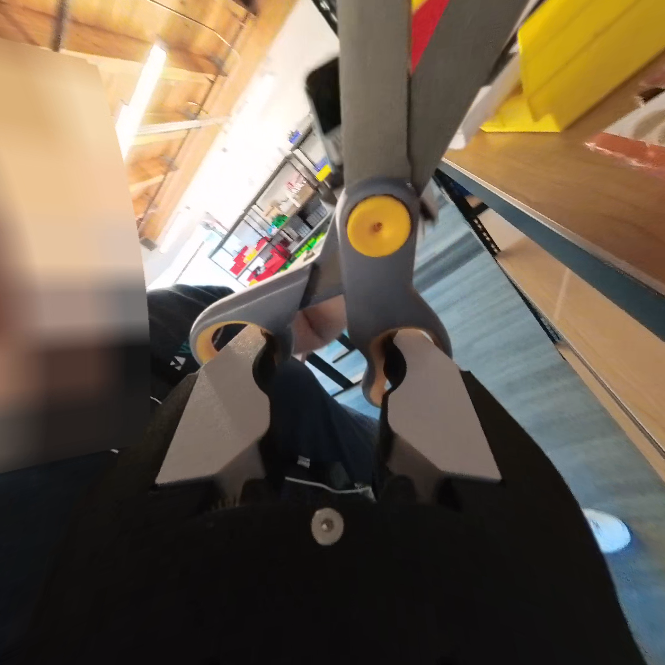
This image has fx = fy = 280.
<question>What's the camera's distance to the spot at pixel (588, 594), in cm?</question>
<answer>Approximately 4.5 cm.</answer>
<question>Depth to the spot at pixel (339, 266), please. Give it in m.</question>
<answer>Around 0.087 m.</answer>
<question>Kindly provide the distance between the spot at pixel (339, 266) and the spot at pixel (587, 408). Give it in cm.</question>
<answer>Looks like 148.3 cm.</answer>
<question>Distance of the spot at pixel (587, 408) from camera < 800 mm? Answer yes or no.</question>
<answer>no</answer>
